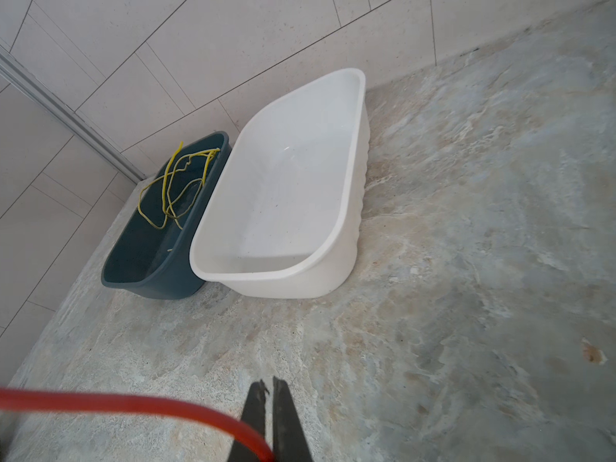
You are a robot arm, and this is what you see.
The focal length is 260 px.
Q1. Depth order question: does the surface at (149, 99) come after the surface at (109, 186) going away from the camera? (Y/N)
A1. N

Q2. Could you estimate how far the surface at (574, 320) is from the camera?
A2. It's 6.4 inches away.

Q3. Camera distance of the surface at (79, 216)?
A3. It's roughly 22.8 inches from the lens.

Q4. In this picture, how far from the camera is the surface at (228, 338)?
A4. About 9.8 inches.

Q5. Please identify which of the surface at (204, 160) and the surface at (48, 312) is nearest the camera.
A5. Should be the surface at (204, 160).

Q6. In three-dimensional space, how far apart are the surface at (574, 320) and the surface at (48, 312)?
A6. Roughly 32.7 inches in a straight line.

